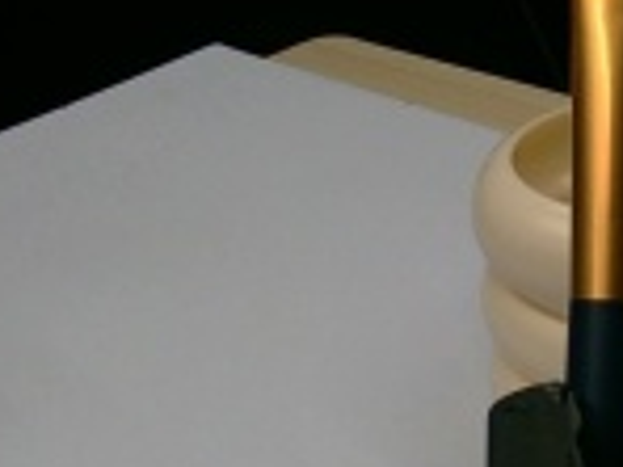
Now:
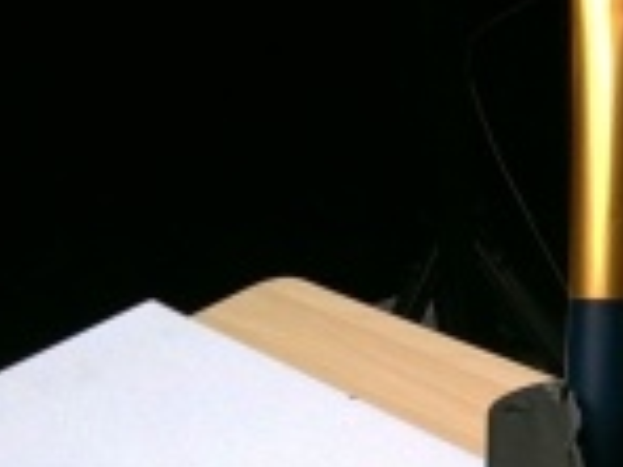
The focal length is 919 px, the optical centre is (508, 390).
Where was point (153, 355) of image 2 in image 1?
[226, 81]
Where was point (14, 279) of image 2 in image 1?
[66, 65]
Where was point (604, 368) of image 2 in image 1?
on the gripper
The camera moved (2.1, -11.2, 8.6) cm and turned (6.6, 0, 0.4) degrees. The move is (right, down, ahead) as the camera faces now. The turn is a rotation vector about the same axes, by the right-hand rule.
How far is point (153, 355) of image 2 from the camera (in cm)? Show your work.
Match in image 1: (226, 81)
Lens distortion: small
With the camera's turn undone = (226, 81) rotated by (-6.6, 0, -0.4) degrees = (233, 197)
Disparity in y = 197 - 355 = -158 px
Pixels from centre = 197 - 390 = -193 px
Depth = (focal length * move down - pixels from centre * move ahead) / disparity = (919 * (-11.2) - (-193) * 8.6) / (-158) = (-10292.8 - (-1659.8)) / (-158) = -8633 / (-158) = 54.6 cm
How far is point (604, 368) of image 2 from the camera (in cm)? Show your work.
Match in image 1: it moves with the camera, so can't triangulate
Depth by eye ~ 8.9 cm
